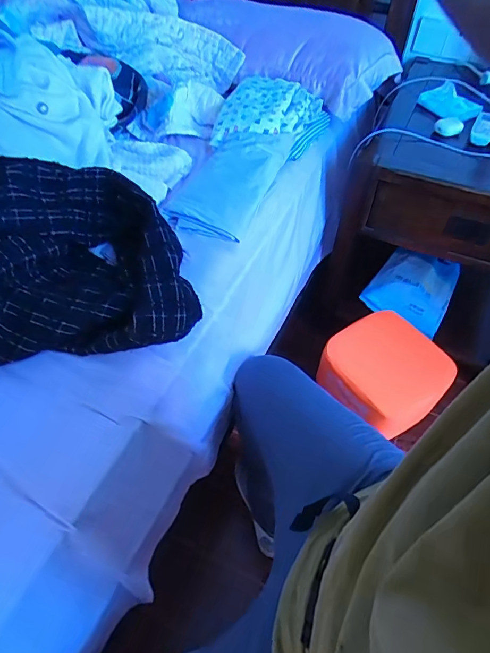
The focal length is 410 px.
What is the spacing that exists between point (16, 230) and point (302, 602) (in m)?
0.60

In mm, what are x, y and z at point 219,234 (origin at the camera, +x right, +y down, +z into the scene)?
(-46, -167, 744)

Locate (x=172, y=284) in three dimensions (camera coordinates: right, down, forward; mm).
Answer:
(-102, -59, 578)

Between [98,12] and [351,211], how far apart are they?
0.84m

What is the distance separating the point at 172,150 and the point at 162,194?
11.1 cm

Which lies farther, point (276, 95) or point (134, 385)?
point (276, 95)

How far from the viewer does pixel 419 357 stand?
1042mm

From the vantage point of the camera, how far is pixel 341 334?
106.3 cm

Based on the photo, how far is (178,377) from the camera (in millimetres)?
616

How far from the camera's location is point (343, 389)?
3.347ft

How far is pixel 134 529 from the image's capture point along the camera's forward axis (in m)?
0.59

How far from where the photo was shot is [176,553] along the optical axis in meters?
0.88

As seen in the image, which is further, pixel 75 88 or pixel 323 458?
pixel 75 88

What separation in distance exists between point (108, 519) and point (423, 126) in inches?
39.96

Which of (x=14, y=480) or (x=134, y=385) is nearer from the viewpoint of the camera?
(x=14, y=480)

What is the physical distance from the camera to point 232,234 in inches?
29.22

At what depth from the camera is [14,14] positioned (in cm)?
111.9

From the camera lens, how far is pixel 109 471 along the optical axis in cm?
52.0

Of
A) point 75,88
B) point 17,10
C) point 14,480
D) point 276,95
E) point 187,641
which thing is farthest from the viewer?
point 17,10

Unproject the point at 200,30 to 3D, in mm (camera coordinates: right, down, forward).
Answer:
(-119, -792, 1088)

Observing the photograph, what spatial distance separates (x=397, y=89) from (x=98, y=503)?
1.16 m

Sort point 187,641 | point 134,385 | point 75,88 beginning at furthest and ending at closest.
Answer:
1. point 187,641
2. point 75,88
3. point 134,385

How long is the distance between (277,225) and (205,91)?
0.40 metres
